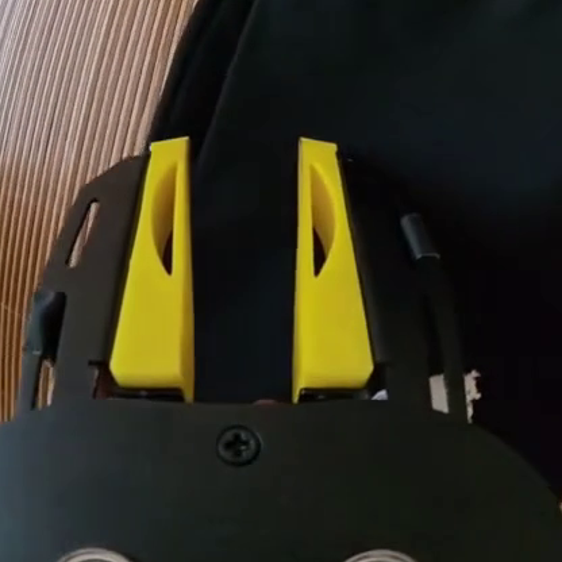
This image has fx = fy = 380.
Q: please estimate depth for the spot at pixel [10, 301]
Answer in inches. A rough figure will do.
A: 11 in.
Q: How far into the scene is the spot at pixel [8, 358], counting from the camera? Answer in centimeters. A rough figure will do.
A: 29 cm.
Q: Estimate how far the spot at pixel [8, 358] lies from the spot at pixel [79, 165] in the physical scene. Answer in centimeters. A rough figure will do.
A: 19 cm.
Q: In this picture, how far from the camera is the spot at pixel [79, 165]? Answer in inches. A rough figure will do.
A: 9 in.
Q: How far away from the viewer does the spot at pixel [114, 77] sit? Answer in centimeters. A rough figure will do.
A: 21 cm.
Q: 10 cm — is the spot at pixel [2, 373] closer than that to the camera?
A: No.
